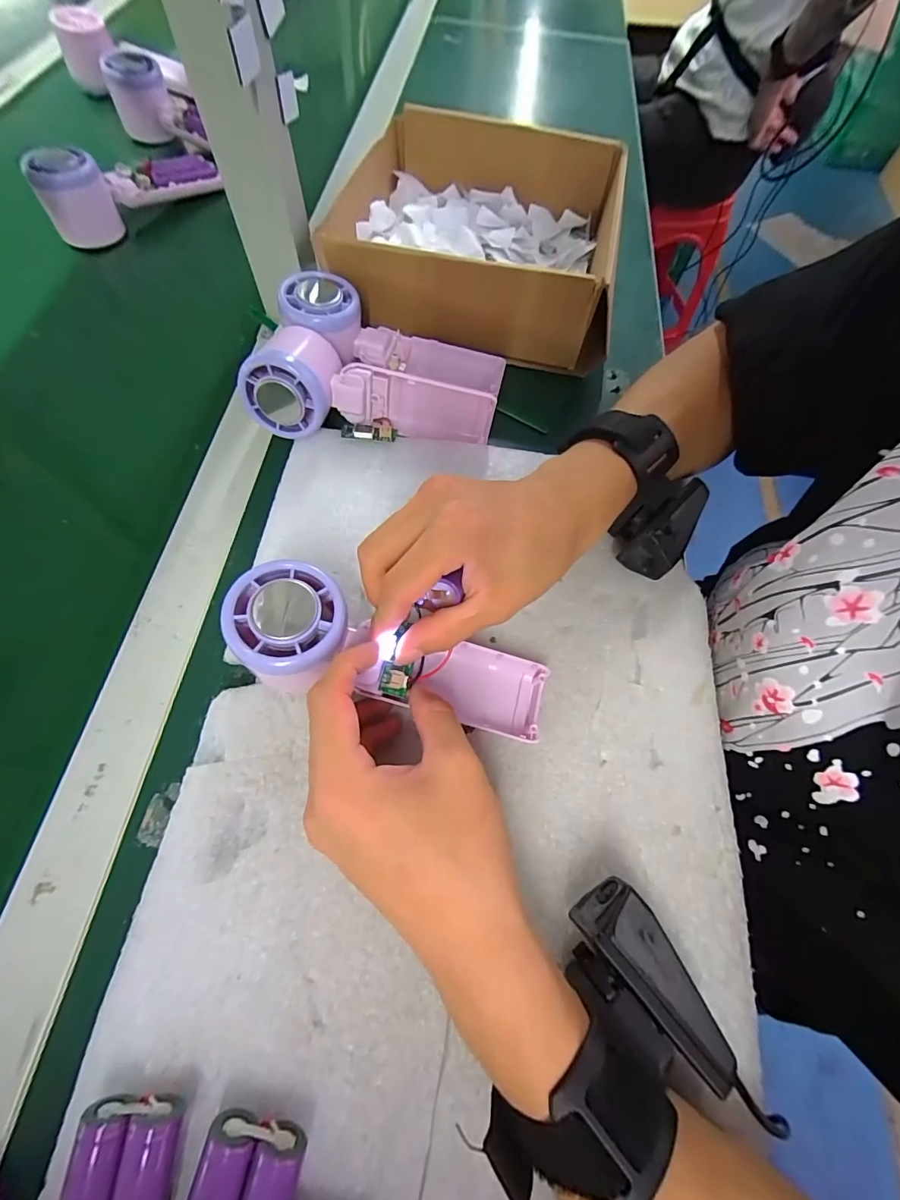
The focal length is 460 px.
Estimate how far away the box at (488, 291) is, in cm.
39.1
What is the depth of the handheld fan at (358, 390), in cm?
31.3
